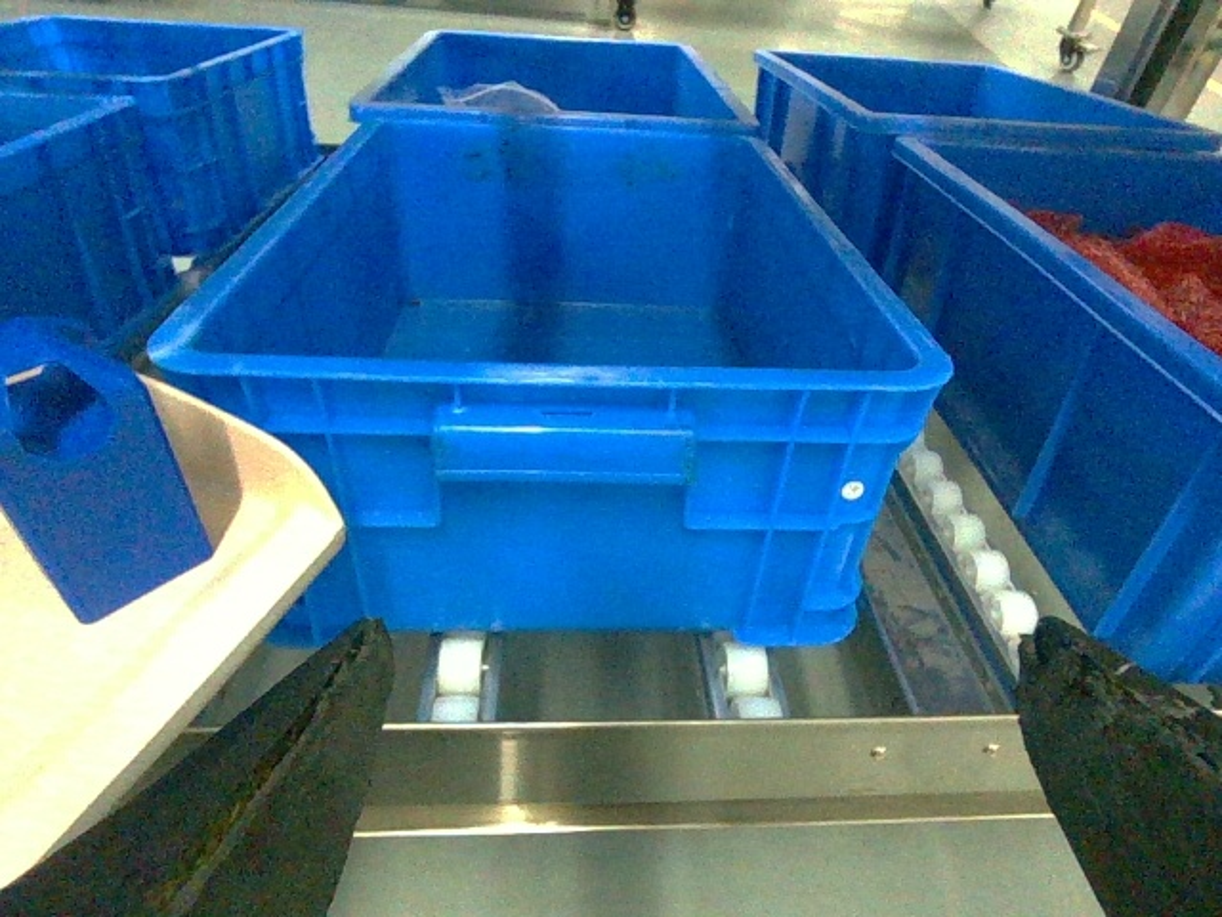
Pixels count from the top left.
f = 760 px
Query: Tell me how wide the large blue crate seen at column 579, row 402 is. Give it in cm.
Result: Around 29.5 cm
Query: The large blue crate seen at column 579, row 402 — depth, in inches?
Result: Around 11.7 in
